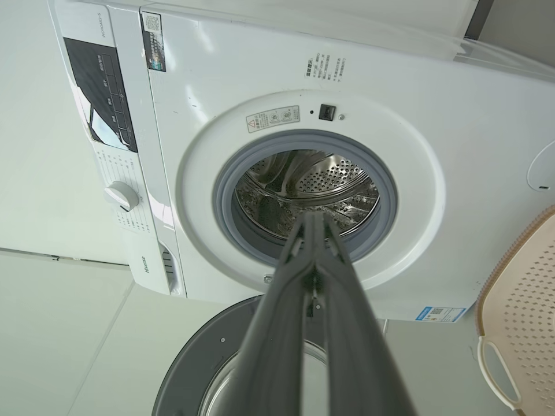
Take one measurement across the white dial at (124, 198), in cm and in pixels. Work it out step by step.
True span ≈ 5.4 cm
Opposite edges: (109, 185), (133, 207)
Apparent span = √((133 - 109)² + (207 - 185)²) = 33 px
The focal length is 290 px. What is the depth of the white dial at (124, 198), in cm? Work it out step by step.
Depth = focal length × true span / apparent span = 290 × 5.4 / 33 = 47.5 cm
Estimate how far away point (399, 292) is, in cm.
67.9
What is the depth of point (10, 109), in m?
1.03
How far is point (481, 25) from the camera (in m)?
0.83
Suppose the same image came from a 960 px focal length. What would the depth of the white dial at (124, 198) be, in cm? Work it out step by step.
Depth = focal length × true span / apparent span = 960 × 5.4 / 33 = 157.1 cm
